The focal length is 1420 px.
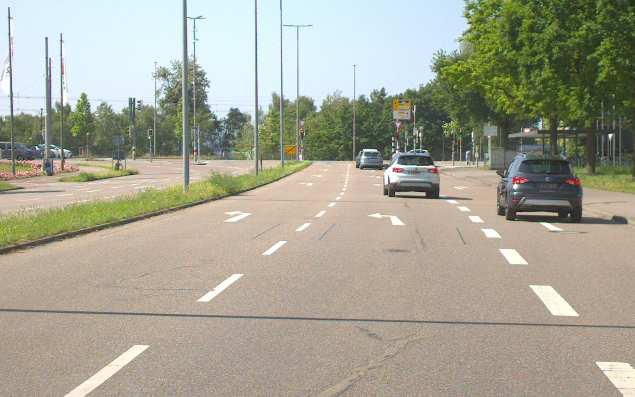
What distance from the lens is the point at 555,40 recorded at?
6014 centimetres

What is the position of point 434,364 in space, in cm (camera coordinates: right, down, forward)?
(84, 119, 1026)

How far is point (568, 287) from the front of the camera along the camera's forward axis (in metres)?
16.2

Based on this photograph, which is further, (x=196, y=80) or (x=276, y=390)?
(x=196, y=80)

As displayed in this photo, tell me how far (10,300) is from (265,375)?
476 centimetres

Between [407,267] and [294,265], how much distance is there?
149 centimetres

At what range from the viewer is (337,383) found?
9414mm

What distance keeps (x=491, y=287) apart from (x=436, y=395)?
23.4ft

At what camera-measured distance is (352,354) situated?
35.2 ft

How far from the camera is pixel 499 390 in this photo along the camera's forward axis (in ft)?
30.3

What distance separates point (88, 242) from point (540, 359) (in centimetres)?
1199

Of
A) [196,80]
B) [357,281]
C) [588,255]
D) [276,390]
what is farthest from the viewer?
[196,80]

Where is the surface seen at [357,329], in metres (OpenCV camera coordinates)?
(0.34, 1.11, 12.16)

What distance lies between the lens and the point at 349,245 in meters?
22.0

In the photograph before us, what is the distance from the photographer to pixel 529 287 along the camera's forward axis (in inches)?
634

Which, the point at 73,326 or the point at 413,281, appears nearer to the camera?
the point at 73,326

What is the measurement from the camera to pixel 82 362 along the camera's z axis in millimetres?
10156

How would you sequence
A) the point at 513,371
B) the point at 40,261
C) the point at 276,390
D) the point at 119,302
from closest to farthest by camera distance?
the point at 276,390 < the point at 513,371 < the point at 119,302 < the point at 40,261

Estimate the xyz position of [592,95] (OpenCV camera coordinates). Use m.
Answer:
(12.69, -4.72, 65.52)

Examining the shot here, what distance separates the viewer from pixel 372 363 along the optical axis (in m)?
10.3

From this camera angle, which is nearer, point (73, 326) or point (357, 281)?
point (73, 326)

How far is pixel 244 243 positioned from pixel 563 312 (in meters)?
9.07

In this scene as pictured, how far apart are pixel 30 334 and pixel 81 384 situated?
7.39 feet
